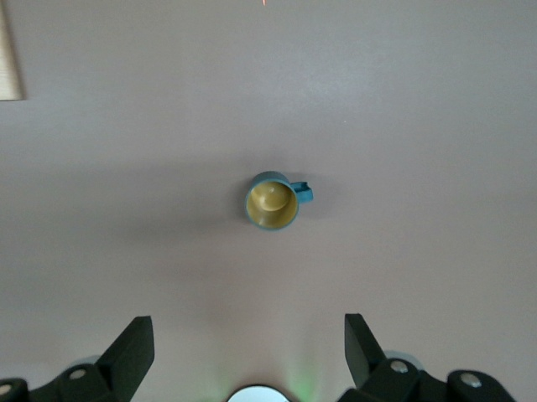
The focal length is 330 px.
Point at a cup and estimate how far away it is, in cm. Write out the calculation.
Location: (273, 200)
Edges: (248, 191), (298, 210)
Apparent size = √((298 − 248)² + (210 − 191)²) = 53 px
Physical size ≈ 9.4 cm
Depth = focal length × physical size / apparent size = 330 × 9.4 / 53 = 58.5 cm
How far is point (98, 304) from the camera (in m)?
0.653
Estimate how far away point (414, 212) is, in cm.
59.6
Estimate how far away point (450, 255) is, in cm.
61.8
